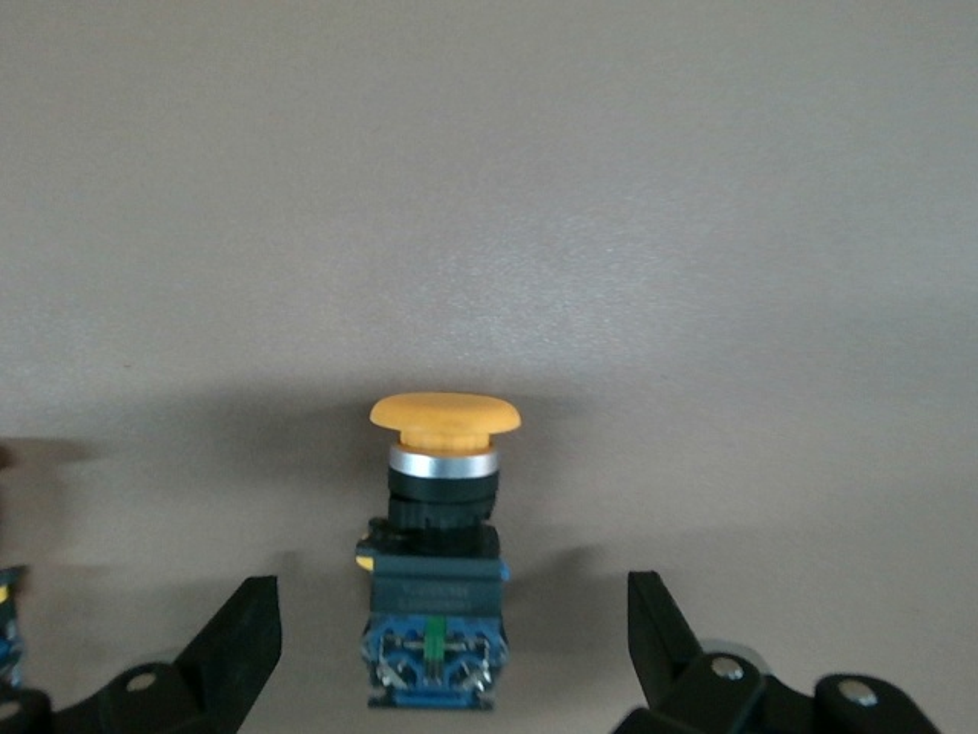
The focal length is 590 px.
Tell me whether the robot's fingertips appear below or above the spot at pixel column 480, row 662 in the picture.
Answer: above
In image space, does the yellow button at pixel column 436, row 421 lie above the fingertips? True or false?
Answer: true
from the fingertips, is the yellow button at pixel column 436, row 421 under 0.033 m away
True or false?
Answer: false
